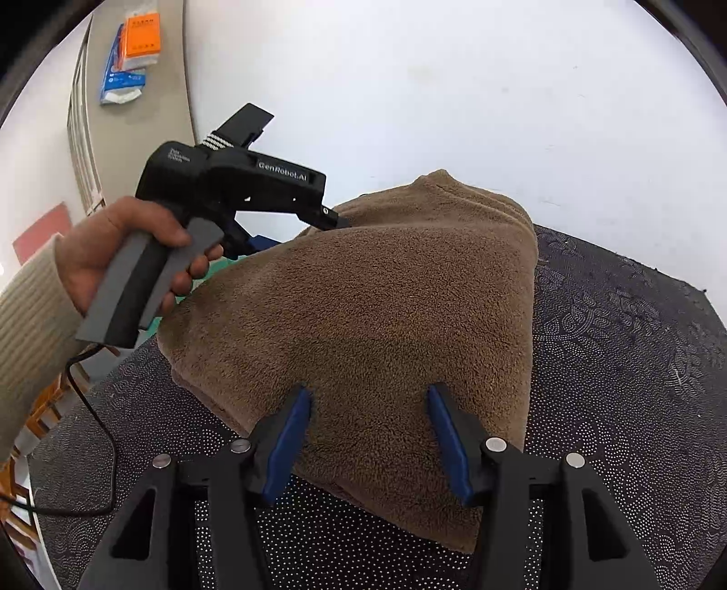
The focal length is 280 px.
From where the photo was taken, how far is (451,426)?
8.3 cm

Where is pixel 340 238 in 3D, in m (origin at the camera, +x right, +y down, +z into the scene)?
(-0.016, -0.042, 0.160)

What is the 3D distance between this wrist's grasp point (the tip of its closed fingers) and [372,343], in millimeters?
22

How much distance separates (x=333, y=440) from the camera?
0.11m

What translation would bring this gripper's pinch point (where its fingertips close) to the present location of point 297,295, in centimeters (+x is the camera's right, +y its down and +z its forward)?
(-3.7, -4.5, 1.4)

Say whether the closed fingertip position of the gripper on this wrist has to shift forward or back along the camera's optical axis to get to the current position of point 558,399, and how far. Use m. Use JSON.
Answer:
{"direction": "forward", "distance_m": 0.034}

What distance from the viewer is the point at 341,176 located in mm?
571

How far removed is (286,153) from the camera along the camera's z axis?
23.36 inches

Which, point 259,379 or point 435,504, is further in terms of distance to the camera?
point 259,379

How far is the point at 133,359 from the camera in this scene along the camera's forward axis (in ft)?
0.72

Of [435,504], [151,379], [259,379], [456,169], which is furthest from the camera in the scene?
[456,169]

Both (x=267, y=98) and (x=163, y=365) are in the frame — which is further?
(x=267, y=98)

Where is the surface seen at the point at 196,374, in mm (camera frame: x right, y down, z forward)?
(-95, 36, 132)

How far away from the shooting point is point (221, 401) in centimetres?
12.5

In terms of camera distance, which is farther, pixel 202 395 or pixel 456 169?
pixel 456 169

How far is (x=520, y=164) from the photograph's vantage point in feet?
1.24

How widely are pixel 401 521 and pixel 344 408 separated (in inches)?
2.24

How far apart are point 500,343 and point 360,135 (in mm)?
537

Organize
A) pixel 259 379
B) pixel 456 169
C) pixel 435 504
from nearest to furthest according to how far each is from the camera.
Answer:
pixel 435 504, pixel 259 379, pixel 456 169

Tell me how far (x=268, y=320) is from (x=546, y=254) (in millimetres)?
371

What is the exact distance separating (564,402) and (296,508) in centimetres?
19.5

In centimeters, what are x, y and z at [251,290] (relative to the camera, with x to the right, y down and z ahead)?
(-6.7, -1.2, 15.0)

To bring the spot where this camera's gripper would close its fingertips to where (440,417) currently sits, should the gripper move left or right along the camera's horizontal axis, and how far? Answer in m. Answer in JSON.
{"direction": "right", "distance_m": 0.025}

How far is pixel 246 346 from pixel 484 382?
116mm

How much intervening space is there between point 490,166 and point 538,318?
321mm

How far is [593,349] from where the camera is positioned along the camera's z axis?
0.630 ft

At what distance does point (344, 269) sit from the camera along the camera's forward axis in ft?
0.48
